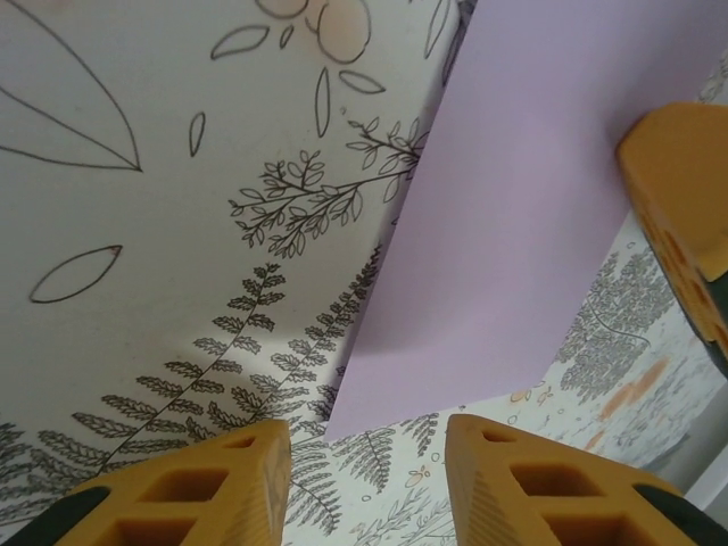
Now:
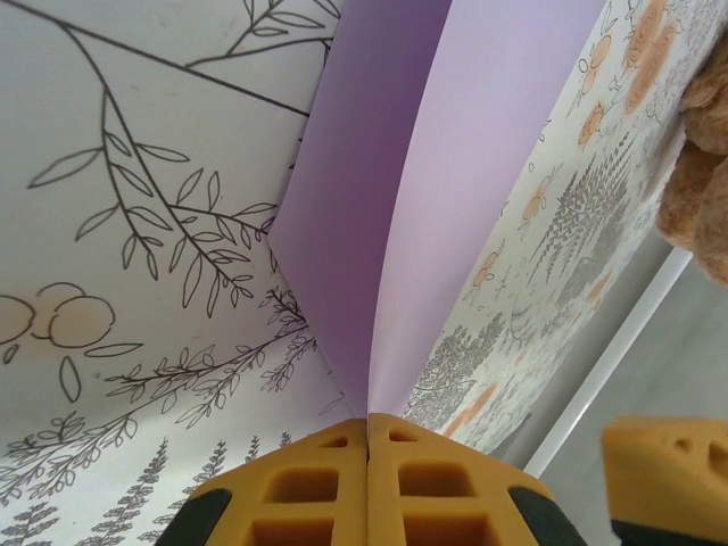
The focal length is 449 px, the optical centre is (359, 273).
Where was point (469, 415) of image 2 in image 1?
[633, 393]
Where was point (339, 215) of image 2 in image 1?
out of view
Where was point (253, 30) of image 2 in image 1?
out of view
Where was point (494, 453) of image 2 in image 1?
[645, 471]
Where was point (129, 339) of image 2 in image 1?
[375, 76]
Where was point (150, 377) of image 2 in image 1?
[383, 142]
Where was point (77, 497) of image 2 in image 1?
[302, 276]
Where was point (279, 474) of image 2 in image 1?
on the gripper
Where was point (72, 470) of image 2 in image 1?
[304, 234]
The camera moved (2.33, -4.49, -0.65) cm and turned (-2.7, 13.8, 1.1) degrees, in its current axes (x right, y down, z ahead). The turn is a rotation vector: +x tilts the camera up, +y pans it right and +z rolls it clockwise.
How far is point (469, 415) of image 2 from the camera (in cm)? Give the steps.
Match in image 1: (633, 393)
Lens distortion: small
With the camera's turn undone = (633, 393) rotated by (2.7, -13.8, -1.1) degrees = (501, 356)
Shift in y = 356 − 415 = -59 px
Pixels from centre = 356 − 273 = 83 px
Depth = (focal length × move down − pixels from centre × move ahead) / shift = (449 × (-4.49) − 83 × (-0.65)) / (-59) = (-2016.01 − (-53.95)) / (-59) = -1962.06 / (-59) = 33.3 cm
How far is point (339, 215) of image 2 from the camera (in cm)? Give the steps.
Match in image 1: out of view, so can't triangulate
Depth ≈ 7.7 cm
